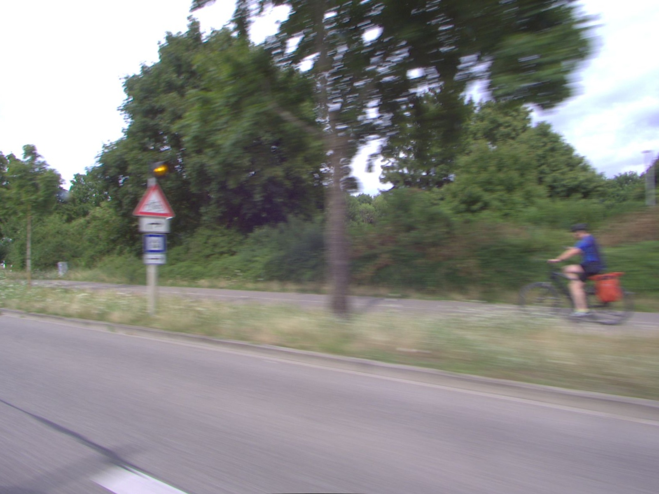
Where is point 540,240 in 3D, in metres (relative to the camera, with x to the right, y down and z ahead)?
(5.95, -0.19, 11.66)

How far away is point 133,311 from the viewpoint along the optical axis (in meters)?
9.21

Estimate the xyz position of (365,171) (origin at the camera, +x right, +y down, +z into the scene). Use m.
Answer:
(1.01, -2.09, 11.63)

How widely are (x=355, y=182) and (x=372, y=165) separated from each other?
67 centimetres

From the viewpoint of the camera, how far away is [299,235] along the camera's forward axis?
16.3 meters

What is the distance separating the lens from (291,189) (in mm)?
17803

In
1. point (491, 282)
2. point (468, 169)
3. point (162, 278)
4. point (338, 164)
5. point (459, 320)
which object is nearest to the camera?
point (459, 320)

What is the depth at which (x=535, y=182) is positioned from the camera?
876 inches

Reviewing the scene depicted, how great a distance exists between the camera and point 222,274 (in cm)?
1674

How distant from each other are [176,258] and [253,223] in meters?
4.83

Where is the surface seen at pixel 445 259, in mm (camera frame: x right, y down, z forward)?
(3594, 361, 12678)

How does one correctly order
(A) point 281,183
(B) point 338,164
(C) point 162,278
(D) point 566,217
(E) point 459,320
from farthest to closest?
(C) point 162,278 → (A) point 281,183 → (D) point 566,217 → (B) point 338,164 → (E) point 459,320

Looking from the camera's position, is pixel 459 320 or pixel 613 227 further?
pixel 613 227

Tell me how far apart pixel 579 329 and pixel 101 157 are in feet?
61.1

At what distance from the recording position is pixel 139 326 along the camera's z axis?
8170 millimetres

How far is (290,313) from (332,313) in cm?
175

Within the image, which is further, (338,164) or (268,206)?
(268,206)

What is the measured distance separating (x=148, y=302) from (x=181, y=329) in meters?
3.28

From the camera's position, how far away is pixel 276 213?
66.1 feet

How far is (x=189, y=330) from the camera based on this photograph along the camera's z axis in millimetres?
7554

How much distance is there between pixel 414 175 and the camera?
37.1 meters

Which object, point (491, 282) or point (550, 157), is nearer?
point (491, 282)

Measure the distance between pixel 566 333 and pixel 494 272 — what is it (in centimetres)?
497
